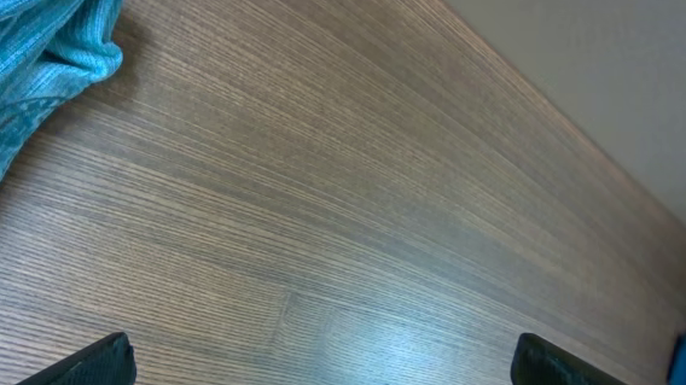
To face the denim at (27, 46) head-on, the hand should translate 11.9cm to the left and 6.4cm up.
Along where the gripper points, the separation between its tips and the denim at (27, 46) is 9.8cm.
